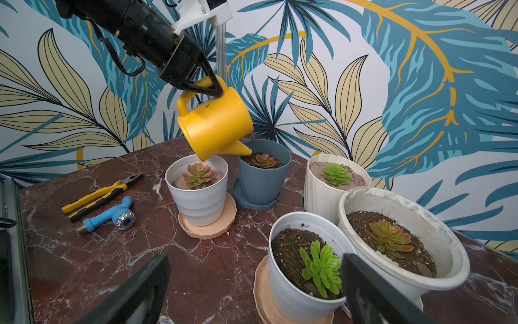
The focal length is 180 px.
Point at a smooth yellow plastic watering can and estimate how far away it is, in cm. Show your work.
Location: (214, 125)
Endpoints: (186, 137), (247, 108)
Size in pixels = sqrt((247 - 186)^2 + (137 - 108)^2) = 68 px
Real size: about 11.3 cm
Depth = focal length * real size / size in pixels = 180 * 11.3 / 68 = 29.9 cm
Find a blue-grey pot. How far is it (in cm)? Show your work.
Location: (261, 181)
Endpoints: (238, 162), (284, 180)
Size in pixels = sqrt((284 - 238)^2 + (180 - 162)^2) = 49 px
Real size: about 11.6 cm
Depth = focal length * real size / size in pixels = 180 * 11.6 / 49 = 42.6 cm
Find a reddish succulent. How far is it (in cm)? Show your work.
Location: (263, 161)
Endpoints: (252, 161), (275, 161)
Size in pixels = 275 - 252 = 23 px
Real size: about 5.8 cm
Depth = focal length * real size / size in pixels = 180 * 5.8 / 23 = 45.4 cm
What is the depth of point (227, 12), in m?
0.243
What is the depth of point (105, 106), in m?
0.587
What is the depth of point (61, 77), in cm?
49.3
